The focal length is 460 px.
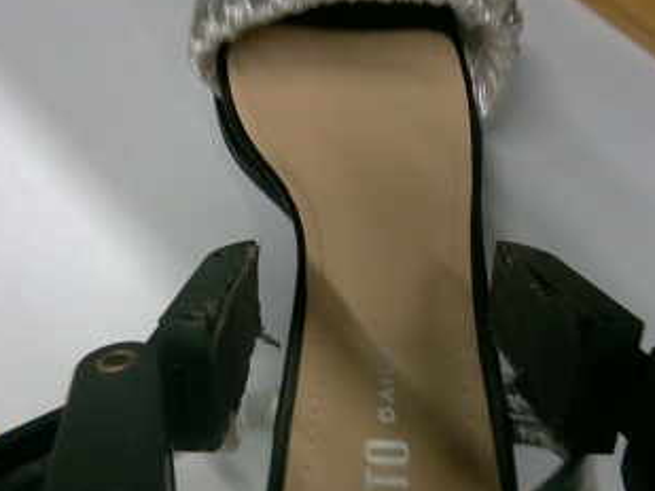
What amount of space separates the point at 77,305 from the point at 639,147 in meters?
0.19

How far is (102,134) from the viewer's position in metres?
0.16

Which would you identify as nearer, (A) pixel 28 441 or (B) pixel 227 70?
(A) pixel 28 441

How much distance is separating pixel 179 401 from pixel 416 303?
60 mm

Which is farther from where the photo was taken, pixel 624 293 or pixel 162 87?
pixel 162 87

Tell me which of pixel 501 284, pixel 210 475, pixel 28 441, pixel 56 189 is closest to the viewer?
pixel 28 441

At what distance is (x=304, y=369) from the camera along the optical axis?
0.10m

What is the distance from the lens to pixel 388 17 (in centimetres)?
14.7

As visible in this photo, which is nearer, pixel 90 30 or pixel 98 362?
pixel 98 362

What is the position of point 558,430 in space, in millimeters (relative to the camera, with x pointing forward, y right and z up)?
(72, 37, -29)

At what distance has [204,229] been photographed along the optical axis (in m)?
0.15

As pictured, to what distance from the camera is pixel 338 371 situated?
0.10m

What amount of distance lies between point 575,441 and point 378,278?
0.06 meters

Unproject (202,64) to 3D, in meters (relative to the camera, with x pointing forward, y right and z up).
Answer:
(0.142, -0.039, 0.056)

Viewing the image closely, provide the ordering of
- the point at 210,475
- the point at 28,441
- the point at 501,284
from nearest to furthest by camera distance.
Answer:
the point at 28,441 < the point at 501,284 < the point at 210,475

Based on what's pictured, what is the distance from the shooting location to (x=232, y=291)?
0.08 metres

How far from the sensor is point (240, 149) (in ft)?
0.47

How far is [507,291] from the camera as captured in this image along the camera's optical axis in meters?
0.09

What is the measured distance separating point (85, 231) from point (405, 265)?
0.355 feet

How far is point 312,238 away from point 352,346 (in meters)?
0.03

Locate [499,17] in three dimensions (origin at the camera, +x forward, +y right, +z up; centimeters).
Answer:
(11.9, 4.5, 5.9)

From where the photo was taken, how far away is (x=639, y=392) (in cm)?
6.5

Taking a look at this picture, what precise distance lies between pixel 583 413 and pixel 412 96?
103 mm
